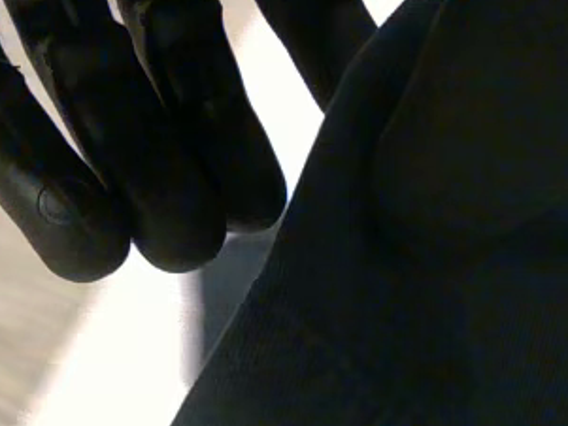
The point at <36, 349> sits 0.638 m from the camera.
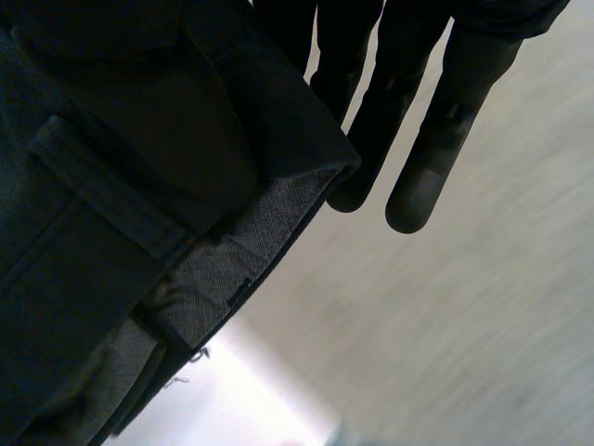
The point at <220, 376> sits 0.517 m from the camera.
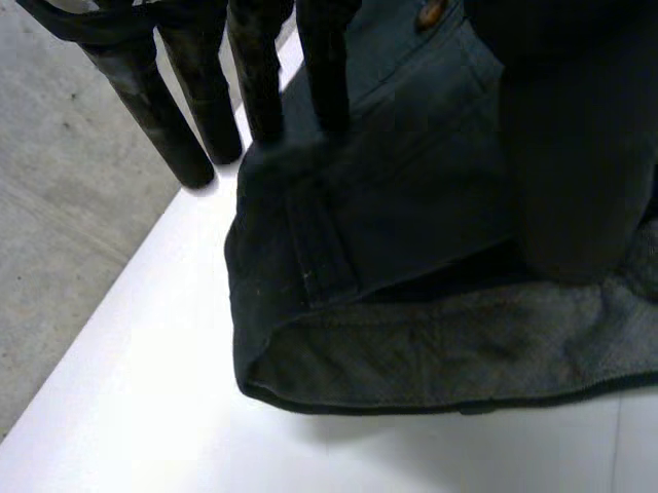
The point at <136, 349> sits 0.404 m from the camera.
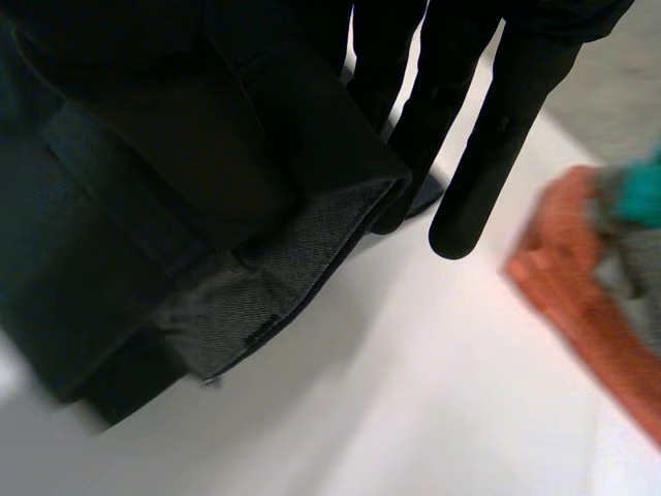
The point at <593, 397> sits 0.273 m from the camera.
